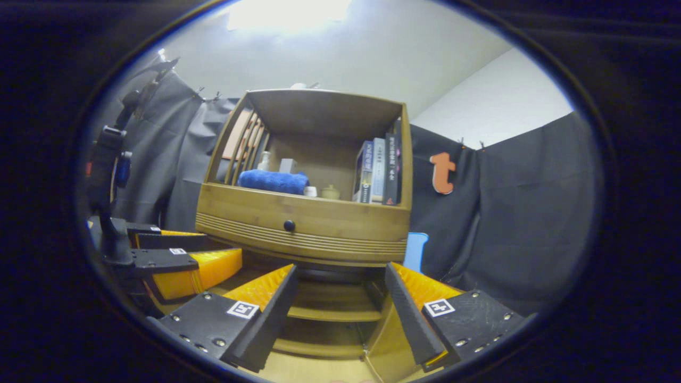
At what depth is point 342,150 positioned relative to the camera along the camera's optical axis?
801mm

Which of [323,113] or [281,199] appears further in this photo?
[323,113]

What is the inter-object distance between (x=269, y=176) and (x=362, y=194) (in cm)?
27.3

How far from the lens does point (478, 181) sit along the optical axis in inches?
30.82

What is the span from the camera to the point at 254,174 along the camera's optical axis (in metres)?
0.389

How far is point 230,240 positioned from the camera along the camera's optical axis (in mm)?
325

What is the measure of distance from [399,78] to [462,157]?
61.72 inches

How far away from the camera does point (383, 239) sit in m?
0.358

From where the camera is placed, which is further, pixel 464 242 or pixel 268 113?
pixel 464 242

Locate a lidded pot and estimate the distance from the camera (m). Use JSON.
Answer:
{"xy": [330, 192], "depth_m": 0.631}

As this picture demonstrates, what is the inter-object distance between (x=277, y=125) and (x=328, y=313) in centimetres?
88.8

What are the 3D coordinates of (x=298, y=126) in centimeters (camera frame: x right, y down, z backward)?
(-20.6, -37.1, -72.6)

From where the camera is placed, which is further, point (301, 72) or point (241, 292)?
point (301, 72)

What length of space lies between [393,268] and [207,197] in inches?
17.38

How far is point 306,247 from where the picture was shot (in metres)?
0.341

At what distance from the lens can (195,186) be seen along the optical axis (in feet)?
1.744

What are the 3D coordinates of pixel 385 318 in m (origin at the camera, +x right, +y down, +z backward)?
(0.121, 0.380, -0.337)

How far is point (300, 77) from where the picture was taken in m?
1.526
